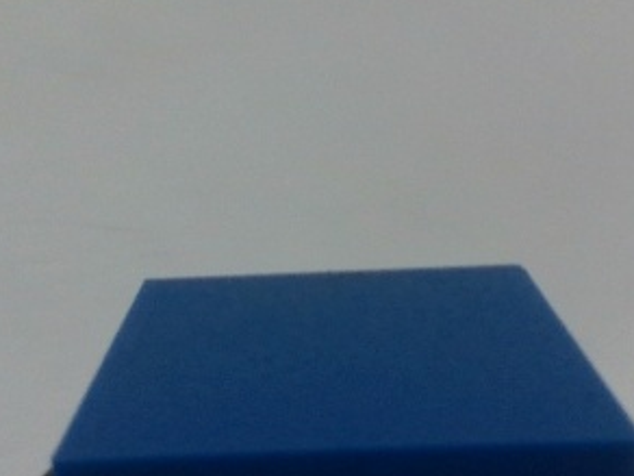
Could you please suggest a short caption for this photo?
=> Blue block against pale surface
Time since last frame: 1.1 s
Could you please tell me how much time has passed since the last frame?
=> It has been 1.1 seconds since the last frame.
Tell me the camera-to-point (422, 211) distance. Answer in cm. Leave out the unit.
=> 29
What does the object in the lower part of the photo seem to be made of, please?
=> Possibly foam or plastic
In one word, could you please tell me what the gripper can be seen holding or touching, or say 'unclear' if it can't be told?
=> Unclear
